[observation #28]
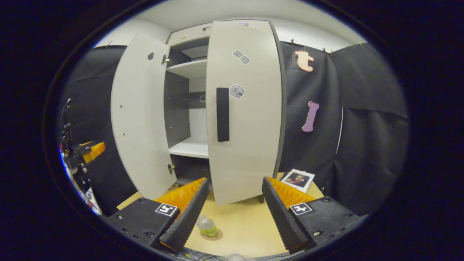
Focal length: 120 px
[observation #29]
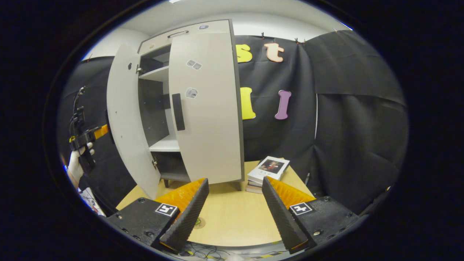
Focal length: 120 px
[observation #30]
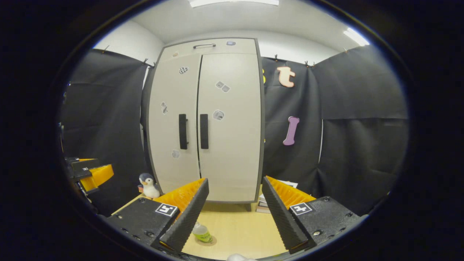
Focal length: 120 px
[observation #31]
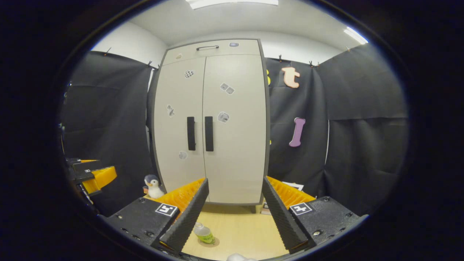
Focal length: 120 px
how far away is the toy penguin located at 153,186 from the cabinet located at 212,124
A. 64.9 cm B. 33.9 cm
A. 64.9 cm
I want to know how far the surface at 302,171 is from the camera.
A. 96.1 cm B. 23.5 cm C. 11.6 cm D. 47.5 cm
A. 96.1 cm
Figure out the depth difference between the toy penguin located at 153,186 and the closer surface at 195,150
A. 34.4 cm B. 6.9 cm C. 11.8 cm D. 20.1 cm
C. 11.8 cm
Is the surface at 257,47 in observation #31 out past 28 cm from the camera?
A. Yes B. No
A. Yes
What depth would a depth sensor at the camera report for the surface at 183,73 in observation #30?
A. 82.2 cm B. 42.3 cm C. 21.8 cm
B. 42.3 cm
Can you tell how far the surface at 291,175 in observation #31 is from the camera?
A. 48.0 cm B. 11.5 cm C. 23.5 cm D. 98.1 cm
D. 98.1 cm
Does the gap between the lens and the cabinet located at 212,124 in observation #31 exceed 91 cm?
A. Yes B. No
B. No
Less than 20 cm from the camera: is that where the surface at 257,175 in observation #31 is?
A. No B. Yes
A. No
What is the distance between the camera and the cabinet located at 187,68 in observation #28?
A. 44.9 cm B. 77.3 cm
A. 44.9 cm
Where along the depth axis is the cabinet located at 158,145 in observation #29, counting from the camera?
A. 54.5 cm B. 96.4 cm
A. 54.5 cm
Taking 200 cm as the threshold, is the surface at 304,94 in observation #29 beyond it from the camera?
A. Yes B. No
B. No
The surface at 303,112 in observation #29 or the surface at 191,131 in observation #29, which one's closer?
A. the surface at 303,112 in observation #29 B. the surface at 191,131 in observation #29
B. the surface at 191,131 in observation #29
